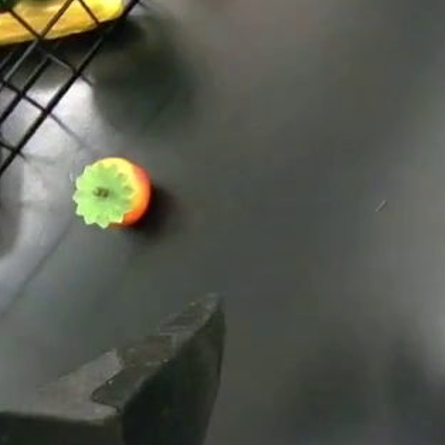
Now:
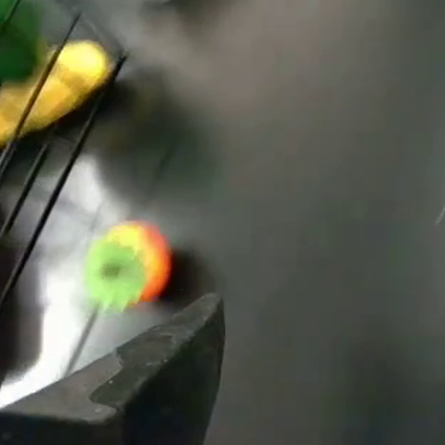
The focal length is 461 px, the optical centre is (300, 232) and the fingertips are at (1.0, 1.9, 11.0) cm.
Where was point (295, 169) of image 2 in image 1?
[272, 141]
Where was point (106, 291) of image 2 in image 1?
[92, 209]
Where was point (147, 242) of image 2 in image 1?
[135, 176]
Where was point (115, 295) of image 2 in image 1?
[99, 215]
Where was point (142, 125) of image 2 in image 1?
[143, 64]
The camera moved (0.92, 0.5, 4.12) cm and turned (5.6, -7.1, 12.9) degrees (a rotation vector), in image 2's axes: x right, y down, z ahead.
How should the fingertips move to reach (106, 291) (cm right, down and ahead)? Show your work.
Match in image 1: (92, 209)
Lens distortion: small
Corrected for the turn = (92, 209) rotated by (-5.6, 7.1, -12.9) degrees = (161, 293)
Shift in x = 161 - 106 = 55 px
Pixels from centre = 161 - 300 = -139 px
Depth = (focal length * move right - pixels from centre * move ahead) / shift = (461 * 0.92 - (-139) * 4.12) / 55 = (424.12 - (-572.68)) / 55 = 996.8 / 55 = 18.1 cm
Right of the camera = (x - centre x) * depth / focal length = (106 - 300) * 18.1 / 461 = -7.6 cm
Down from the camera = (y - centre y) * depth / focal length = (291 - 232) * 18.1 / 461 = 2.3 cm
From the fingertips = (right, down, depth) - fingertips = (-7.6, 2.3, 18.1) - (1.0, 1.9, 11.0) = (-8.6, 0.4, 7.1) cm
Between the fingers? no
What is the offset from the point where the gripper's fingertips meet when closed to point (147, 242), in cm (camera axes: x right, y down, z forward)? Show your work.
Match in image 1: (135, 176)
Lens distortion: small
Corrected for the turn = (135, 176) rotated by (-5.6, 7.1, -12.9) degrees = (194, 253)
Shift in x = 194 - 147 = 47 px
Pixels from centre = 194 - 300 = -106 px
Depth = (focal length * move right - pixels from centre * move ahead) / shift = (461 * 0.92 - (-106) * 4.12) / 47 = (424.12 - (-436.72)) / 47 = 860.84 / 47 = 18.3 cm
Right of the camera = (x - centre x) * depth / focal length = (147 - 300) * 18.3 / 461 = -6.1 cm
Down from the camera = (y - centre y) * depth / focal length = (242 - 232) * 18.3 / 461 = 0.4 cm
From the fingertips = (right, down, depth) - fingertips = (-6.1, 0.4, 18.3) - (1.0, 1.9, 11.0) = (-7.1, -1.5, 7.3) cm
Between the fingers? no
